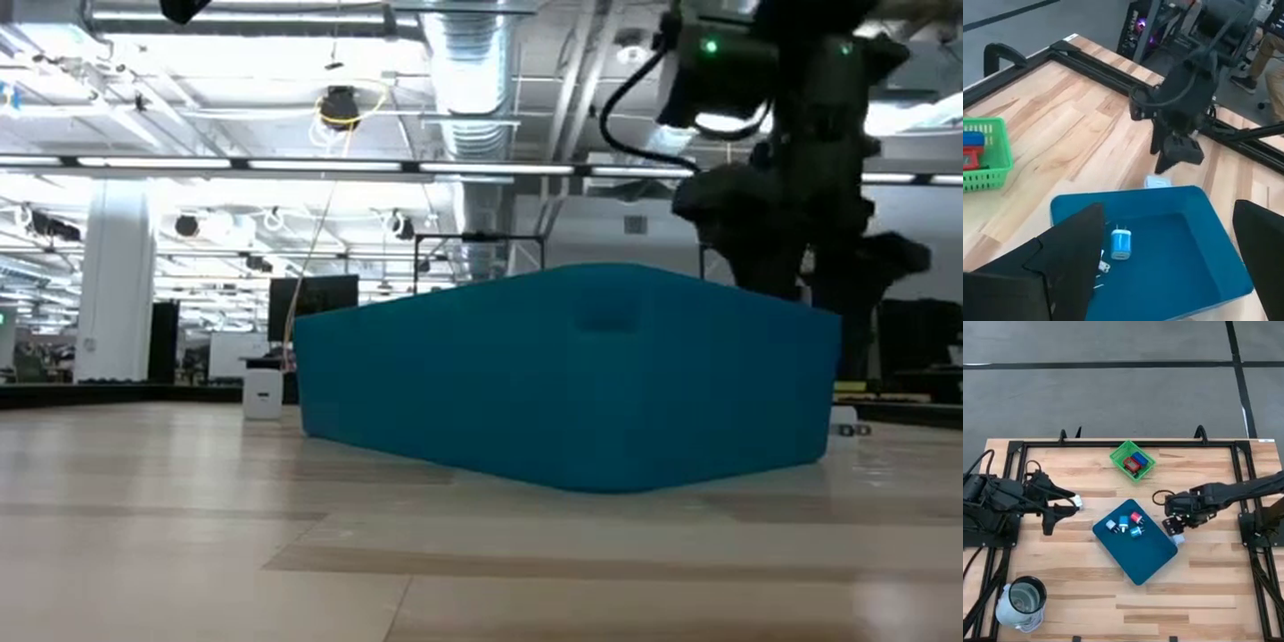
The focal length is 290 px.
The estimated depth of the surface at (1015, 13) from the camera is 288.5 cm.
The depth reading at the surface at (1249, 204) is 9.5 cm.
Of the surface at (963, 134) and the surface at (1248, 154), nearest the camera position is the surface at (963, 134).
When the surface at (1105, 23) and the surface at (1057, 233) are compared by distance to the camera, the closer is the surface at (1057, 233).
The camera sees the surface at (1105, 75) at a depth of 76.9 cm.
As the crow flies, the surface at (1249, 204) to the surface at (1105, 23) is 361.9 cm.
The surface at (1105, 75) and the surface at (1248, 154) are 42.7 cm apart.
